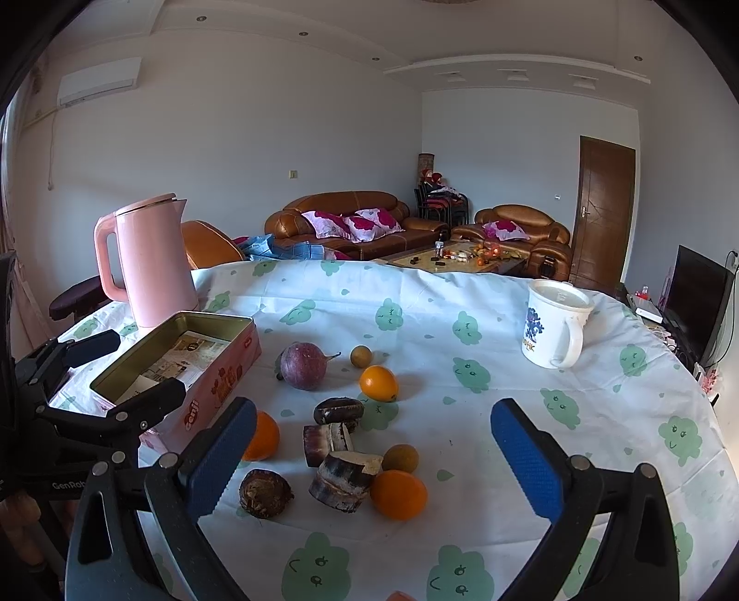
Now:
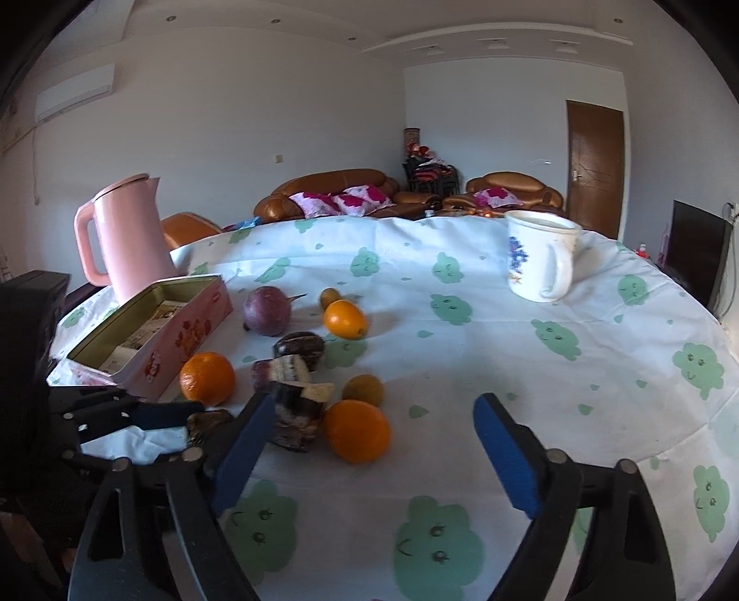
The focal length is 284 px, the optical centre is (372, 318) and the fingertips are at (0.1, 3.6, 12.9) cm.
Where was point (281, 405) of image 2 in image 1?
[343, 478]
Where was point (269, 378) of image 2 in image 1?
[320, 446]
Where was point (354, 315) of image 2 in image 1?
[388, 381]
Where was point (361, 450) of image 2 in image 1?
[402, 510]
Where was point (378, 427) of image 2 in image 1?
[416, 493]
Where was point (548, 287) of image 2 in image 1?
[559, 357]
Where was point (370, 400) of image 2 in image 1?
[409, 469]
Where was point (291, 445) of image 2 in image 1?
[346, 508]
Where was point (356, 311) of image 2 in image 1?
[389, 376]
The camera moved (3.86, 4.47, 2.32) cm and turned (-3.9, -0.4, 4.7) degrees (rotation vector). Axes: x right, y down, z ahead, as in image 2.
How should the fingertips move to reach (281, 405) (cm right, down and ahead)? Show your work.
Match in image 1: (343, 478)
Lens distortion: large, but it mostly cancels out here
Without the rotation = (343, 478) rotated by (3.9, 0.4, -4.7) degrees = (358, 455)
Disparity in x = 358 - 281 = 77 px
Pixels from centre = 358 - 372 = -14 px
Depth = (focal length * move right - pixels from centre * move ahead) / disparity = (284 * 3.86 - (-14) * 2.32) / 77 = (1096.24 - (-32.48)) / 77 = 1128.72 / 77 = 14.7 cm
Right of the camera ≈ -5.1 cm
Down from the camera ≈ 4.8 cm
Offset = (right, down, depth) - fingertips = (-5.1, 4.8, 14.7) - (0.1, 3.6, 12.9) = (-5.2, 1.2, 1.8) cm
If I closed now, would that point be between the fingertips? no
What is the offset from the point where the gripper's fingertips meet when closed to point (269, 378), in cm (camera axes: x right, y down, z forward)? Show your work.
Match in image 1: (320, 446)
Lens distortion: small
Without the rotation = (320, 446) rotated by (3.9, 0.4, -4.7) degrees = (333, 427)
Disparity in x = 333 - 269 = 64 px
Pixels from centre = 333 - 372 = -39 px
Depth = (focal length * move right - pixels from centre * move ahead) / disparity = (284 * 3.86 - (-39) * 2.32) / 64 = (1096.24 - (-90.48)) / 64 = 1186.72 / 64 = 18.5 cm
Right of the camera ≈ -7.2 cm
Down from the camera ≈ 4.2 cm
Offset = (right, down, depth) - fingertips = (-7.2, 4.2, 18.5) - (0.1, 3.6, 12.9) = (-7.3, 0.6, 5.6) cm
If I closed now, would that point be between the fingertips? no
